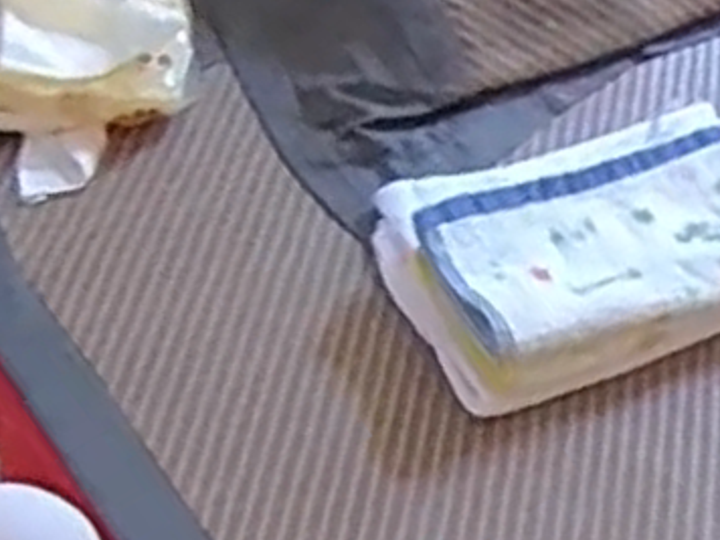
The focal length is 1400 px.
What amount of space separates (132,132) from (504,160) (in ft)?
0.758

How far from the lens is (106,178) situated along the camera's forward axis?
0.832m

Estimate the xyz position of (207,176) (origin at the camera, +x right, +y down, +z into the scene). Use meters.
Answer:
(-0.092, -0.056, 0.844)

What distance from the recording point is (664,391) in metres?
0.785

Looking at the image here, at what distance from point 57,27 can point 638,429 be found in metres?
0.414

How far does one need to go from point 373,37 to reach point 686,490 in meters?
0.331

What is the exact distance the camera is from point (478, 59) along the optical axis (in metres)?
0.886

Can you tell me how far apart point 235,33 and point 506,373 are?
0.310 meters

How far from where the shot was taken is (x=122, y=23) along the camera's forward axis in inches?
33.18

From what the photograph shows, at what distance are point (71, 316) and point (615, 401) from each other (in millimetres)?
303

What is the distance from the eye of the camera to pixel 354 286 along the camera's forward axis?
80.1 centimetres

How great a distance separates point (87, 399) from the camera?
2.426 ft

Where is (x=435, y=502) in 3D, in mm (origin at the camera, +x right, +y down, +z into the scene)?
(39, 118, 717)

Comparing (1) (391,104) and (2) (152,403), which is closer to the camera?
(2) (152,403)

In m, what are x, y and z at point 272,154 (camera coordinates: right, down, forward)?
(-0.054, -0.071, 0.858)

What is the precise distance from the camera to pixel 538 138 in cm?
89.4

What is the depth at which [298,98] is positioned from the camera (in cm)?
86.4

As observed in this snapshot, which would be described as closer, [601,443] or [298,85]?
[601,443]

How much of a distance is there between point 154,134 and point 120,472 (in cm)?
23.2

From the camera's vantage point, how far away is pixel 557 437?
2.461ft

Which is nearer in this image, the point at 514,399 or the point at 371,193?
the point at 514,399
